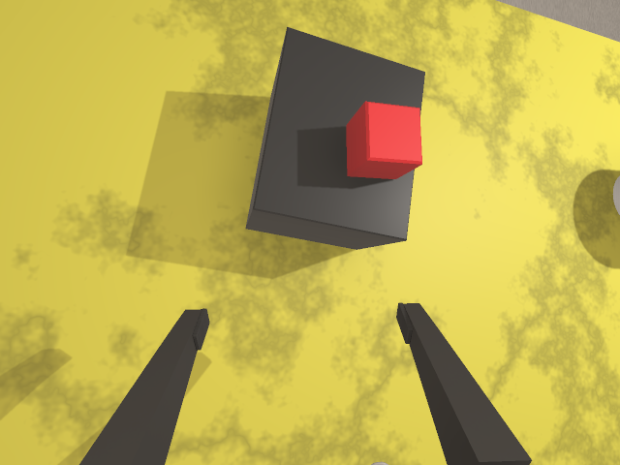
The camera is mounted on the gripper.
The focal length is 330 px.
1. how far past the cube at pixel 384,140 is the spot at 398,435, depth-wise
No need to be exact. Answer in a sentence.
Relative to the camera, the spot at 398,435 is deeper than the cube at pixel 384,140 by 9 centimeters.
2. For this image, determine the depth of the box at pixel 317,147. No need to be exact. Tell me briefly.
The box at pixel 317,147 sits 17 centimeters from the camera.
3. Is the distance from the camera to the spot at 604,385 greater than the distance to the spot at 239,349? Return a boolean.
true
4. distance camera the spot at 118,145
No need to be exact. Answer in a sentence.
From where the picture was taken, the spot at 118,145 is about 22 centimeters away.
5. Tell me the distance from the viewpoint to the spot at 508,6. No need to be exact. Answer in a sentence.
Looking through the camera, the spot at 508,6 is about 32 centimeters away.
6. Say the depth of the spot at 548,223. No need to be exact. Answer in a sentence.
From the viewpoint of this photo, the spot at 548,223 is 30 centimeters away.
7. What's the z-distance of the spot at 75,41 from the camera? No need to be exact. Answer in a sentence.
Along the camera's viewing axis, the spot at 75,41 is 22 centimeters out.
8. Find the real distance, not the image one, between the box at pixel 317,147 and the cube at pixel 384,140. No need to be exact. Reply in plain English.
Straight-line distance, the box at pixel 317,147 to the cube at pixel 384,140: 4 centimeters.
